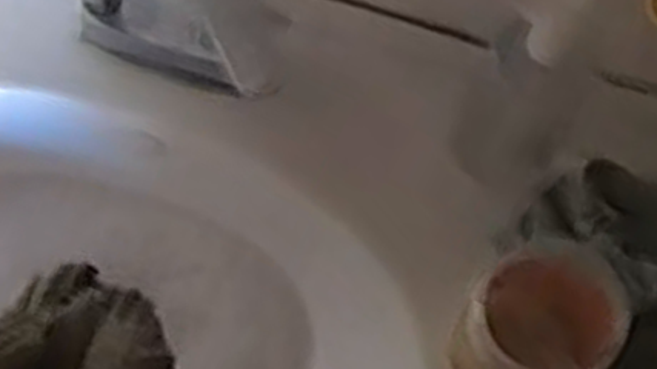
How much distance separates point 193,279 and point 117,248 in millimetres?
63

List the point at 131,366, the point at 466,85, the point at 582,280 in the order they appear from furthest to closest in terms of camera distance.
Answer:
the point at 466,85
the point at 582,280
the point at 131,366

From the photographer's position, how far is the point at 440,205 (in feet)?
2.824

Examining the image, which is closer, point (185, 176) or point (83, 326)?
point (83, 326)

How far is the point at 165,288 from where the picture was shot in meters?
0.903

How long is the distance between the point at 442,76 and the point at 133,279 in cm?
27.9

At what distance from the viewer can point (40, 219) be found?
906 mm

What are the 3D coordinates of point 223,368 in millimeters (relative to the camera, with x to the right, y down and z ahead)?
(-80, 140, 892)

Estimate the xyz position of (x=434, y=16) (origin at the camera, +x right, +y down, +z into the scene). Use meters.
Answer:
(0.067, -0.107, 0.764)

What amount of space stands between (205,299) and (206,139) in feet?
0.405

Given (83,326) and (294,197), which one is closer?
(83,326)

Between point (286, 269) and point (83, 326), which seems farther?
point (286, 269)

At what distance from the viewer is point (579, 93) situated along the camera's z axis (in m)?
0.739

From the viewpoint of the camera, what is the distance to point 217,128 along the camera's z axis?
910 mm

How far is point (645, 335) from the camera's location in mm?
757

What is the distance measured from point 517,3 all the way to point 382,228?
22.4 cm

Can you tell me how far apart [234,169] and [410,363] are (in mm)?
213

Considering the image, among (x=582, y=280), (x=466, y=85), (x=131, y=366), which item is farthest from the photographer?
(x=466, y=85)

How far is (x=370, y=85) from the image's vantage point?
89.2 centimetres

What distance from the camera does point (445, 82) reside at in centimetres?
87.1

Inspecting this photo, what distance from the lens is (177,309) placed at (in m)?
0.901

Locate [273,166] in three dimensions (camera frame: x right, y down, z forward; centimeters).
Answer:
(-4.3, -1.4, 90.9)

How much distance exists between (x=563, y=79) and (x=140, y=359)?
1.214 feet
